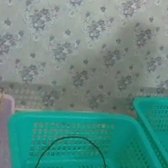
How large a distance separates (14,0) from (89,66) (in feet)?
0.705

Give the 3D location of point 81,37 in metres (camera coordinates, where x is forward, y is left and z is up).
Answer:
(0.683, 0.003, 0.098)

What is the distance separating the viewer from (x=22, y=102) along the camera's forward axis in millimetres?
754

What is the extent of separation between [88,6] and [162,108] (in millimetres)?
305

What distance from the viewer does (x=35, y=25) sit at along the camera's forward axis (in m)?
0.648

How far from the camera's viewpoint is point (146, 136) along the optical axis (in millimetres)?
660

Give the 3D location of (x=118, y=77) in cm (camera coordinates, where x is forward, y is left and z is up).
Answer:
(77.2, -8.6, 1.6)

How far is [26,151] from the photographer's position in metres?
0.617

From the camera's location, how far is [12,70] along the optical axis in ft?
2.289

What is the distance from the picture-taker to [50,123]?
0.612 metres

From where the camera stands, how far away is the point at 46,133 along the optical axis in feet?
2.033

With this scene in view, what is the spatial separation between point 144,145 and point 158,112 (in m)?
0.180

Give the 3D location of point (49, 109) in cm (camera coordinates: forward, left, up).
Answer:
(78.7, 8.0, -6.4)

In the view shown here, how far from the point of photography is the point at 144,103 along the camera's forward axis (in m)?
0.732

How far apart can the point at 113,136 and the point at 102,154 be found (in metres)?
0.047

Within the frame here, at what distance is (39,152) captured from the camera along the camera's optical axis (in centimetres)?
63.0
